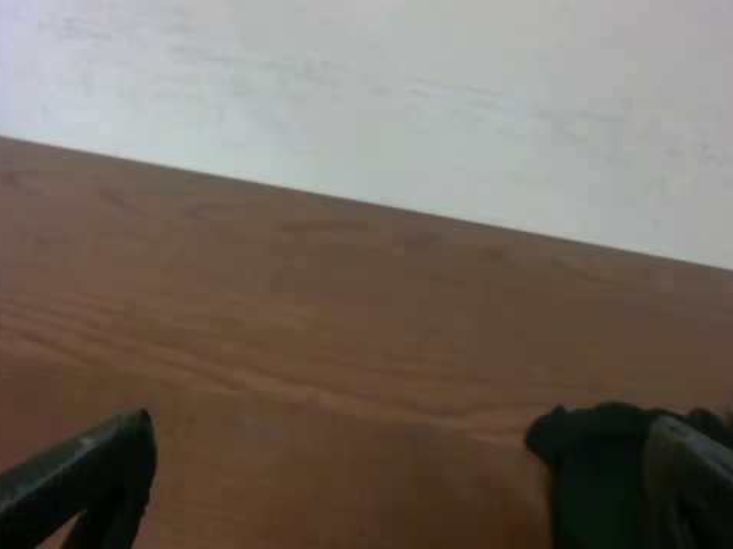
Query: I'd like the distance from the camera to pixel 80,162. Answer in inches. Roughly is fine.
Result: 24
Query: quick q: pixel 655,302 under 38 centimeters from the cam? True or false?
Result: False.
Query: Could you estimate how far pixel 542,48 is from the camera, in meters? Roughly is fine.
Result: 0.51
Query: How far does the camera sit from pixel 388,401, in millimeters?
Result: 337
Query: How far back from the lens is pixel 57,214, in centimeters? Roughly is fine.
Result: 50
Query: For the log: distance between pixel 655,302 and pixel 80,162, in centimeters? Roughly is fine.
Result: 67
